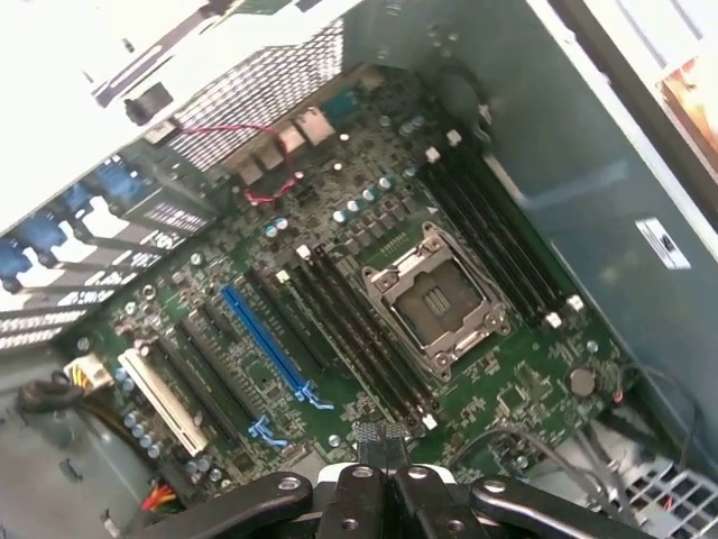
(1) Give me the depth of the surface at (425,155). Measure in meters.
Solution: Its depth is about 0.319 m.
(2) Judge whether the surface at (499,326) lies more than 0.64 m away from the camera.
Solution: No
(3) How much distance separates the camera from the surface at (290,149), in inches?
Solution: Looks like 11.8 in.
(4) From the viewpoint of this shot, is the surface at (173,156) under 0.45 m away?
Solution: Yes
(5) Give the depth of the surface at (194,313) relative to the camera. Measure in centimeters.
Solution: Approximately 32.3 cm.
